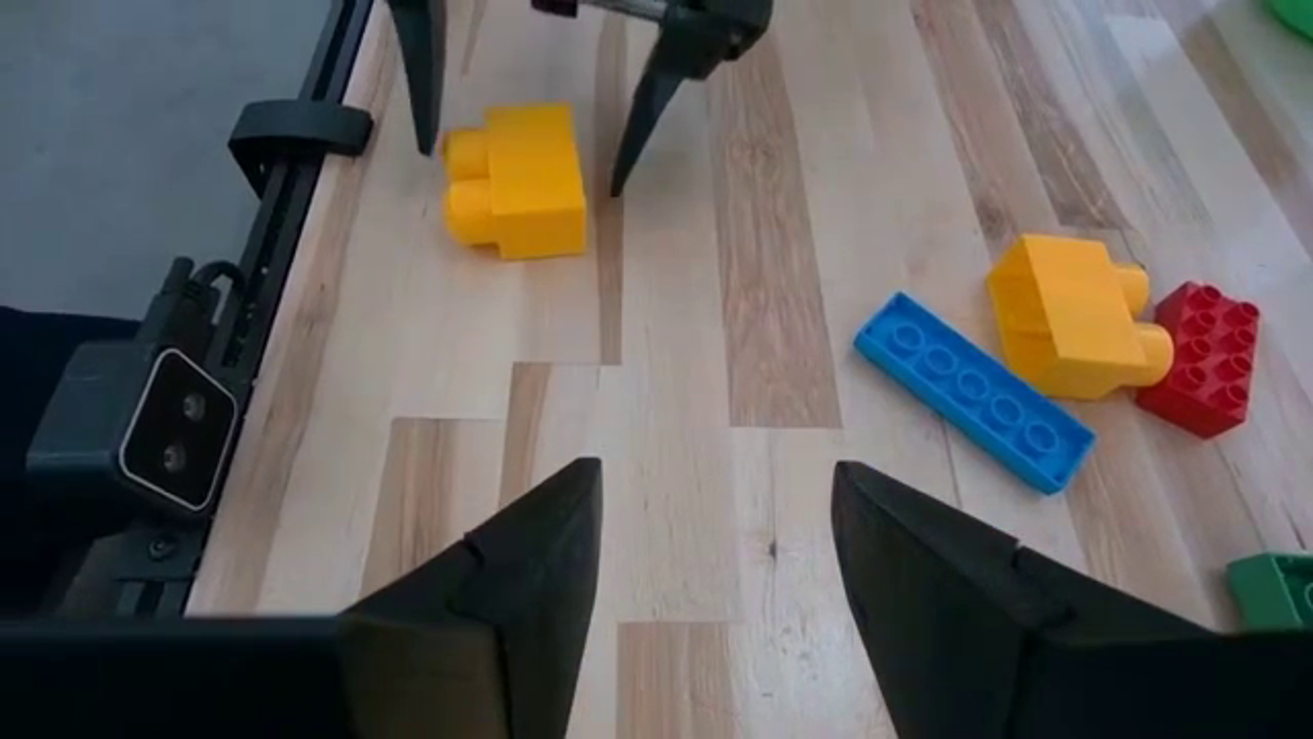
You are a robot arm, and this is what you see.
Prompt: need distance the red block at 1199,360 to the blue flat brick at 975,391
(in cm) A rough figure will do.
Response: 10 centimeters

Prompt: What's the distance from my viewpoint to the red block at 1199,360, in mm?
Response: 278 millimeters

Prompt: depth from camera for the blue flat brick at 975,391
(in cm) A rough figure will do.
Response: 27 centimeters

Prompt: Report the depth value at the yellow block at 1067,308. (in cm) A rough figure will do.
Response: 27 centimeters

